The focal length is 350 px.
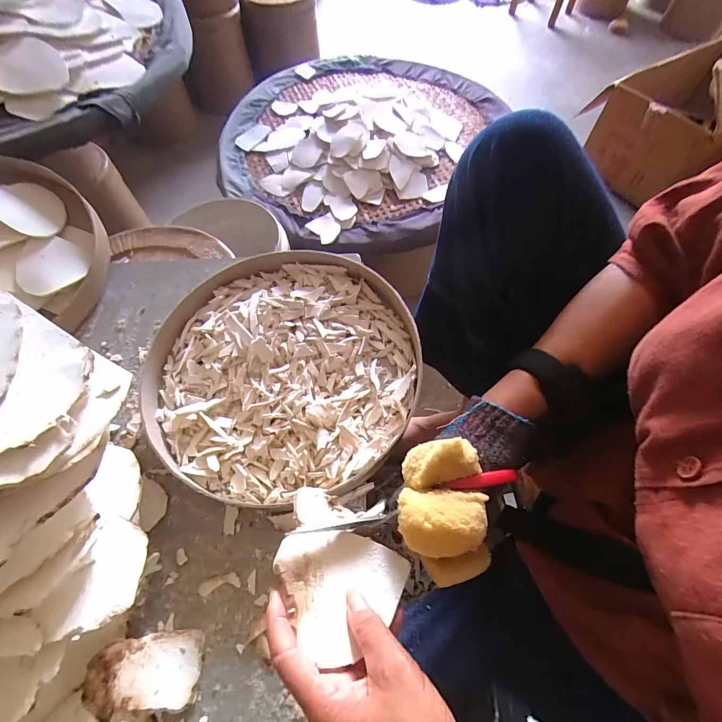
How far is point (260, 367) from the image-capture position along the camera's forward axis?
400mm

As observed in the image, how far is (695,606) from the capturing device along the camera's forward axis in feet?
0.551

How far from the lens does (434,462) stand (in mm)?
253

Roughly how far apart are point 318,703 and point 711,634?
201 millimetres

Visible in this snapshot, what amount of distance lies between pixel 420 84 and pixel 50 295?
1041 millimetres

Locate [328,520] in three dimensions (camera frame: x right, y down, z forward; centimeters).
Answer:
(-2.6, 12.9, 28.6)

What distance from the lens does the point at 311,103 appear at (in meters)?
1.030

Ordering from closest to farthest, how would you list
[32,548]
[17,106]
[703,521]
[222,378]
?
[703,521], [32,548], [222,378], [17,106]

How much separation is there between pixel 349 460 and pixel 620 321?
10.34 inches

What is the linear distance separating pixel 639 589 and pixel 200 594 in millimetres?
366

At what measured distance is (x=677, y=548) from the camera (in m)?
0.185

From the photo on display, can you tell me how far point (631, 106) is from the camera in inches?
43.69

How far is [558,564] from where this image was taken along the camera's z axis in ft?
1.018

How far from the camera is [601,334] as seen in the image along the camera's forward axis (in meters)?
0.284

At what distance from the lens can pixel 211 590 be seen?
333 mm

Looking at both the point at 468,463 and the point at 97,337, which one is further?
the point at 97,337

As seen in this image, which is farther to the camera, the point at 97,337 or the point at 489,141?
the point at 97,337

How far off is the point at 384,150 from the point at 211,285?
62.5 centimetres

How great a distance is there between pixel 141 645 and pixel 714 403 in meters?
0.444

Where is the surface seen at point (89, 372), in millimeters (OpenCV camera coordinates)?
(-201, 8, 262)

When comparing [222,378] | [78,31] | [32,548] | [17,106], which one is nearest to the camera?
[32,548]

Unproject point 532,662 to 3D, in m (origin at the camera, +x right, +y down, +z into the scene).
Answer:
(0.176, 0.310, 0.365)

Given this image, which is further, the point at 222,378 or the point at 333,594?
the point at 222,378
